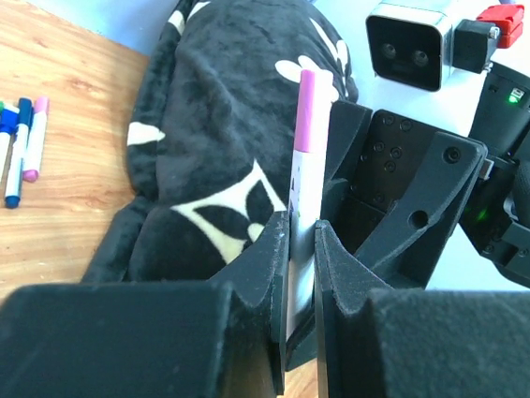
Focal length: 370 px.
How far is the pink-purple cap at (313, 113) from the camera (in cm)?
13.2
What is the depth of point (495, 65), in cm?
21.9
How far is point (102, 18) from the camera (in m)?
0.613
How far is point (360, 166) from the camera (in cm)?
20.3
